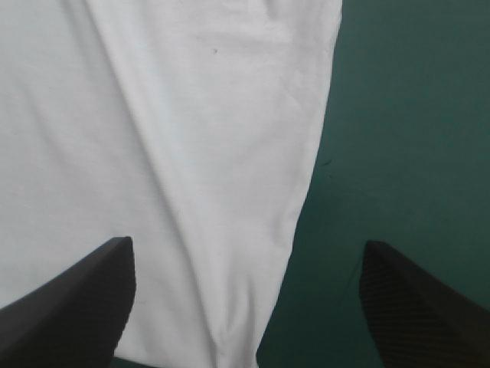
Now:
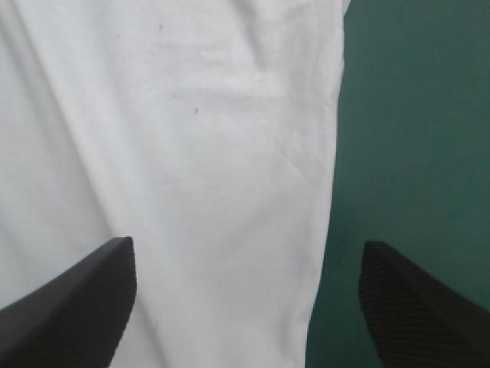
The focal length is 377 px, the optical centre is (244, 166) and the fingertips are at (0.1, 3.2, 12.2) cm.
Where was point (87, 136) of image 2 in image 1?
[125, 67]
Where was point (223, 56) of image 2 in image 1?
[241, 7]
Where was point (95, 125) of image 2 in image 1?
[131, 58]
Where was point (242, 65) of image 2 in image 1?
[256, 15]
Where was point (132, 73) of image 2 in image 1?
[162, 16]
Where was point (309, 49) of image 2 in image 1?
[313, 4]
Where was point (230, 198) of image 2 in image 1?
[239, 124]
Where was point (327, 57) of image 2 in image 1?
[327, 10]
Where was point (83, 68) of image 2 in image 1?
[121, 10]
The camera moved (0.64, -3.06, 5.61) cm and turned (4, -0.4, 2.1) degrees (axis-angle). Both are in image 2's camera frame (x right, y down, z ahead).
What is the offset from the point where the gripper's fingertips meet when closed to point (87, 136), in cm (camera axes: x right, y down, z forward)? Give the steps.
Match in image 1: (125, 67)
Lens distortion: small
Corrected for the turn = (125, 67) rotated by (-4, 0.4, -2.1) degrees = (127, 99)
Disparity in x = 127 - 87 = 40 px
Pixels from centre = 127 - 244 = -117 px
Depth = (focal length · move right - pixels from centre · move ahead) / disparity = (377 · 0.64 - (-117) · 5.61) / 40 = (241.28 - (-656.37)) / 40 = 897.65 / 40 = 22.4 cm
Right of the camera = (x - centre x) · depth / focal length = (87 - 244) · 22.4 / 377 = -9.3 cm
Down from the camera = (y - centre y) · depth / focal length = (136 - 166) · 22.4 / 377 = -1.8 cm
Offset = (right, down, depth) - fingertips = (-9.3, -1.8, 22.4) - (0.1, 3.2, 12.2) = (-9.4, -5.0, 10.2) cm
If I closed now, would that point be between the fingertips? no
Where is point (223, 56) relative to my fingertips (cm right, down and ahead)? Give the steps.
Match in image 1: (241, 7)
Lens distortion: small, but the shift is too small to rely on once the turn is undone
Depth ≈ 21.6 cm
Right of the camera = (x - centre x) · depth / focal length = (223 - 244) · 21.6 / 377 = -1.2 cm
Down from the camera = (y - centre y) · depth / focal length = (56 - 166) · 21.6 / 377 = -6.3 cm
Offset = (right, down, depth) - fingertips = (-1.2, -6.3, 21.6) - (0.1, 3.2, 12.2) = (-1.3, -9.5, 9.4) cm
If I closed now, would that point be between the fingertips? no
